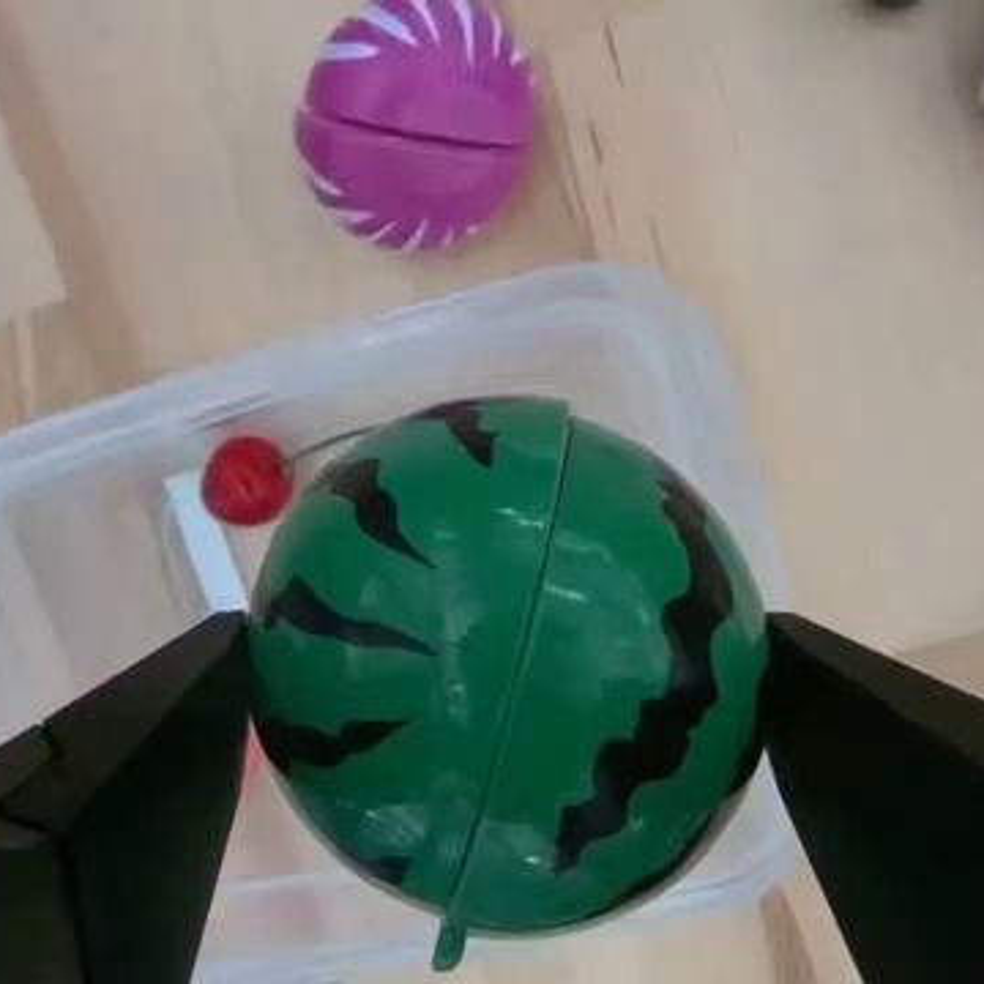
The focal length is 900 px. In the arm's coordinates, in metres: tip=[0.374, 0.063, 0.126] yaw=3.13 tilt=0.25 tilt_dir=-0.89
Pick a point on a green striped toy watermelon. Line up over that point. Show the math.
Green striped toy watermelon: at (509, 651)
Where the gripper would land: (522, 651)
Offset right in the picture ~ 0.000 m
Offset up in the picture ~ 0.007 m
Picture right, in the arm's axes = (cos(yaw), sin(yaw)) = (cos(3.13), sin(3.13)) = (-1.000, 0.012)
Picture up, in the arm's axes = (-sin(yaw), cos(yaw)) = (-0.012, -1.000)
Move = offset right * picture right + offset up * picture up = 0.000 * (-1.000, 0.012) + 0.007 * (-0.012, -1.000) = (0.000, -0.007) m
Goal = tip + move = (0.374, 0.063) + (0.000, -0.007) = (0.374, 0.056) m
Length of the move = sqrt(0.000**2 + (-0.007)**2) = 0.007 m
Already lined up (within 0.02 m)? 0.007 < 0.02, so yes
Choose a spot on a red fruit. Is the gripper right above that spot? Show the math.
Red fruit: at (247, 476)
Where the gripper would land: (522, 651)
Offset right in the picture ~ -0.078 m
Offset up in the picture ~ 0.003 m
Picture right, in the arm's axes = (cos(yaw), sin(yaw)) = (cos(3.13), sin(3.13)) = (-1.000, 0.012)
Picture up, in the arm's axes = (-sin(yaw), cos(yaw)) = (-0.012, -1.000)
Move = offset right * picture right + offset up * picture up = -0.078 * (-1.000, 0.012) + 0.003 * (-0.012, -1.000) = (0.078, -0.004) m
Goal = tip + move = (0.374, 0.063) + (0.078, -0.004) = (0.452, 0.059) m
Length of the move = sqrt(0.078**2 + (-0.004)**2) = 0.078 m
Lined up (within 0.02 m)? 0.078 >= 0.02, so no
